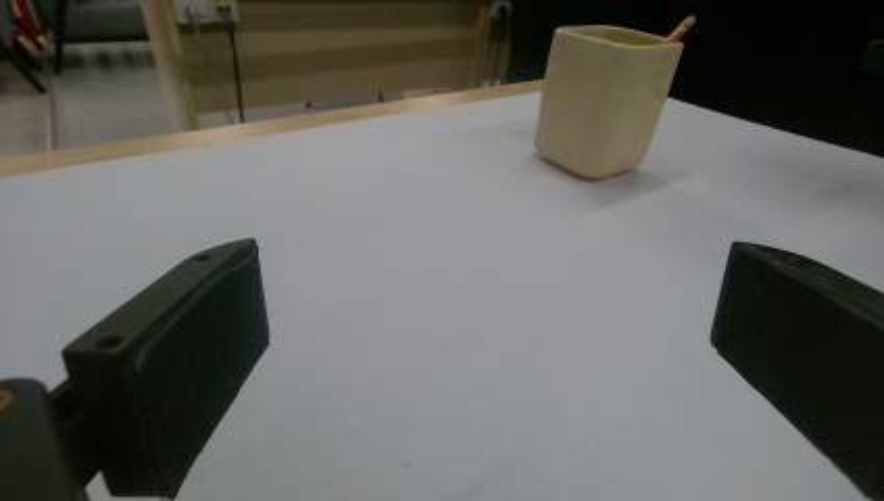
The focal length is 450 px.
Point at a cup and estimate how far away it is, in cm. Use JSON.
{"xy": [611, 63], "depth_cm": 33.6}
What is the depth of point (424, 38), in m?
1.770
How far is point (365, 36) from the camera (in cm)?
164.0
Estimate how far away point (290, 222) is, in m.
0.307
